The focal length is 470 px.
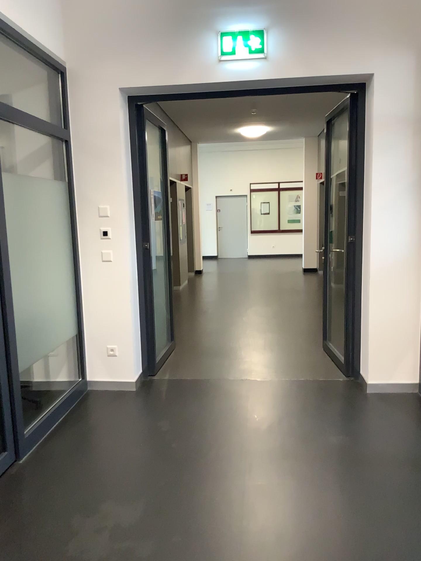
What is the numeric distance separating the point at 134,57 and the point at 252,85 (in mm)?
935

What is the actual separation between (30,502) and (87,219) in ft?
7.04

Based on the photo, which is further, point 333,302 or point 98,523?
point 333,302

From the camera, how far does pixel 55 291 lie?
3.87 m

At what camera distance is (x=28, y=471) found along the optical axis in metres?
2.72

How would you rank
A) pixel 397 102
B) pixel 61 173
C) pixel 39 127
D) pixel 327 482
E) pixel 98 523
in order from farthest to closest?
pixel 61 173 > pixel 397 102 > pixel 39 127 > pixel 327 482 > pixel 98 523

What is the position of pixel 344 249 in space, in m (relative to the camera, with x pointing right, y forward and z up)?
(1.17, 4.12, 0.26)

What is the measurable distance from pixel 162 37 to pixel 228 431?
2.93 metres

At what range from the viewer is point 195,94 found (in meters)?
3.72

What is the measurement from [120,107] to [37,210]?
3.43ft

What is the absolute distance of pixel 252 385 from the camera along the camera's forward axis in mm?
3961

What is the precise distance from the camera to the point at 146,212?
157 inches

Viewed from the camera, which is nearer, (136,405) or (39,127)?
(39,127)

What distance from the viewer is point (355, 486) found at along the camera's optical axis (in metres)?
2.50

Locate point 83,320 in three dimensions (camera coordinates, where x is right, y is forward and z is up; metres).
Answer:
(-1.07, 3.93, -0.35)

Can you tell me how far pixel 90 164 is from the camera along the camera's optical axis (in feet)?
12.3

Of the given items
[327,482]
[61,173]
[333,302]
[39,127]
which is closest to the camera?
[327,482]

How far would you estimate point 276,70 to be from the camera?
3492mm

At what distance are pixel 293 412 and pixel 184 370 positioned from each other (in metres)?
1.28

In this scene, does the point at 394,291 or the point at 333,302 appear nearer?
the point at 394,291

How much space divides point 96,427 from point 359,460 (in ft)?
5.74

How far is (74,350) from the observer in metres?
4.00

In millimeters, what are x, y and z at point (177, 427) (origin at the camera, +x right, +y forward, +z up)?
(-234, 3240, -1028)
